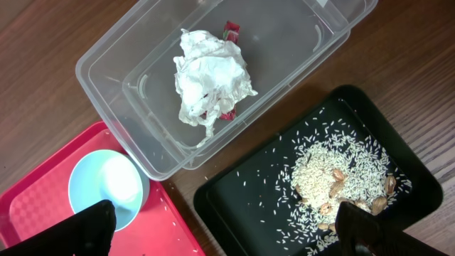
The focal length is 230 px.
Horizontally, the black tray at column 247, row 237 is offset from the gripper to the right.
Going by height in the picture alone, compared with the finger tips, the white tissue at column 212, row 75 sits higher.
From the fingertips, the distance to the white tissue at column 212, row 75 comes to 24.1 cm.
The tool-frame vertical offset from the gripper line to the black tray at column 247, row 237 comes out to 22.2 cm down.
